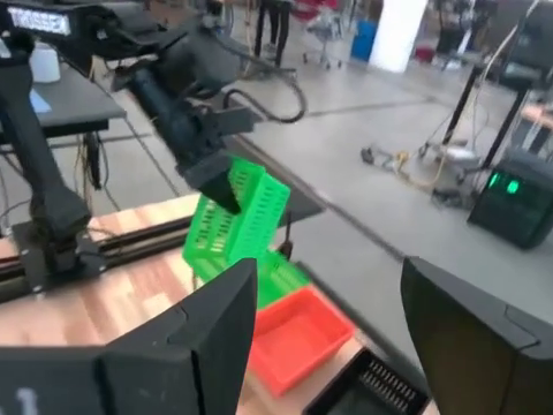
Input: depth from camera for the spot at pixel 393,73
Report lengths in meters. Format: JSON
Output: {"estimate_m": 6.20}
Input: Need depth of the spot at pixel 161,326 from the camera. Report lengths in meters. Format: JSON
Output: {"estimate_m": 0.06}
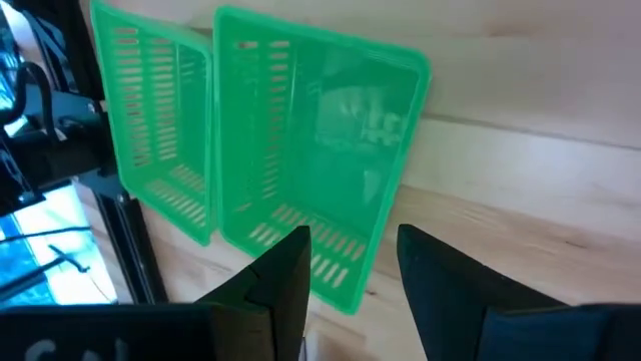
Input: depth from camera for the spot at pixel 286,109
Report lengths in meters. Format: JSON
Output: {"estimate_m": 0.23}
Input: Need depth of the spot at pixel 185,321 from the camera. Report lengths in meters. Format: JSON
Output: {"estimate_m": 0.04}
